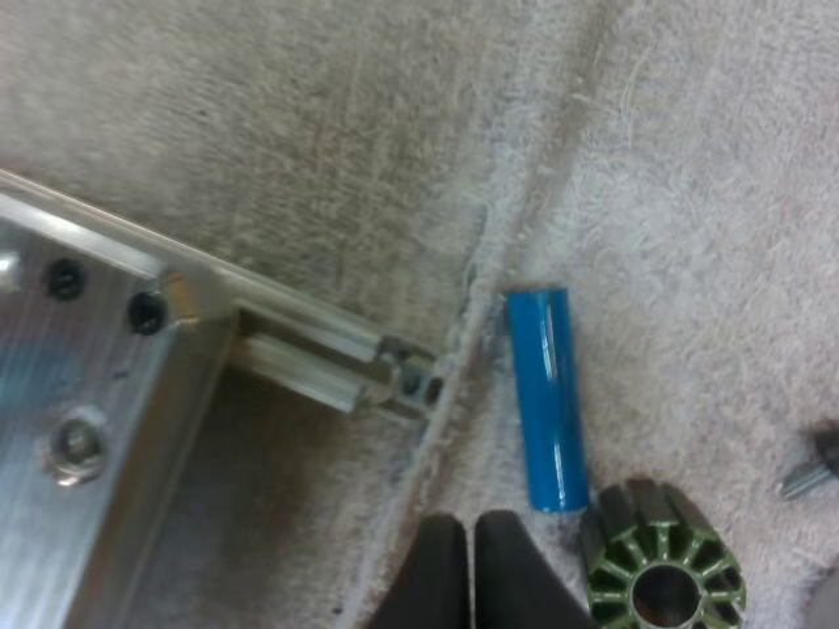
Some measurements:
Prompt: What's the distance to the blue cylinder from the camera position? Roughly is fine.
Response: 23 cm.

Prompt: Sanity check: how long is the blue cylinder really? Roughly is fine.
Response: 7 cm.

